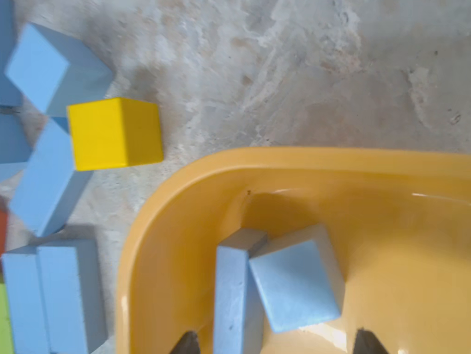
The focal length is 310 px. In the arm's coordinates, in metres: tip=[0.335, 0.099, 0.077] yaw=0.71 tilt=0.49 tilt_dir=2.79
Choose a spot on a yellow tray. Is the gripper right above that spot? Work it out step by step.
Yellow tray: at (135, 258)
Going straight down, the gripper lands at: (297, 300)
Offset right in the picture ≈ -0.049 m
Offset up in the picture ≈ 0.021 m
Picture right, in the arm's axes = (cos(yaw), sin(yaw)) = (cos(0.71), sin(0.71)) = (0.758, 0.652)
Picture up, in the arm's axes = (-sin(yaw), cos(yaw)) = (-0.652, 0.758)
Move = offset right × picture right + offset up × picture up = -0.049 × (0.758, 0.652) + 0.021 × (-0.652, 0.758) = (-0.051, -0.016) m
Goal = tip + move = (0.335, 0.099) + (-0.051, -0.016) = (0.284, 0.083) m
Distance to move = √((-0.051)² + (-0.016)²) = 0.053 m
Lined up (within 0.02 m)? 0.053 ≥ 0.02, so no
